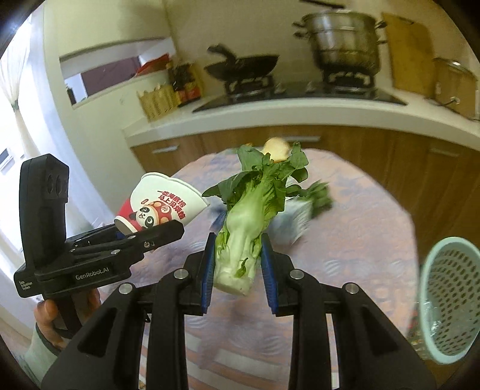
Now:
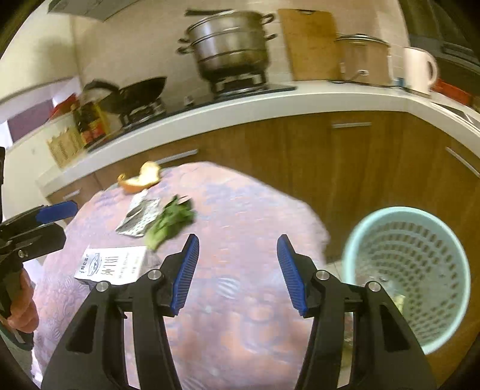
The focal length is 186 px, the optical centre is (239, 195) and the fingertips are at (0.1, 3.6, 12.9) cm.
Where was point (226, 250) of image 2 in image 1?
[359, 239]
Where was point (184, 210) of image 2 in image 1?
[326, 196]
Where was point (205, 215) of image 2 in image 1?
[341, 204]
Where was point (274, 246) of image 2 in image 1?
[394, 244]
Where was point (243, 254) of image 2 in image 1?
[373, 245]
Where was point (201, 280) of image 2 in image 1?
[340, 260]
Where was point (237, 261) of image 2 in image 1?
[369, 250]
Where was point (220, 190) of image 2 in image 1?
[350, 184]
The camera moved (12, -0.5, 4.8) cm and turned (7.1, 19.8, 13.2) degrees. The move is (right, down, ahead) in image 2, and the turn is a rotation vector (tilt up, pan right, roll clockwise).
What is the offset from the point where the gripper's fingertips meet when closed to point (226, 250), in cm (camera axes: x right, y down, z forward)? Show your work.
Same point in image 1: (359, 239)
Lens distortion: too large to triangulate
Depth ≈ 21.2 cm
Right of the camera ≈ -1.6 cm
Down from the camera ≈ 6.5 cm
From the fingertips = (right, down, depth) − fingertips = (-1.6, 6.5, 21.2) − (0.1, 3.6, 12.9) = (-1.7, 2.9, 8.3) cm
If I closed now, would that point be between the fingertips? no
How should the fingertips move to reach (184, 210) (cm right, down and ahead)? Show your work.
Same point in image 1: (326, 196)
Lens distortion: too large to triangulate
Depth ≈ 25.5 cm
Right of the camera ≈ -7.7 cm
Down from the camera ≈ 2.1 cm
From the fingertips = (right, down, depth) − fingertips = (-7.7, 2.1, 25.5) − (0.1, 3.6, 12.9) = (-7.8, -1.5, 12.6) cm
If I closed now, would that point be between the fingertips? no
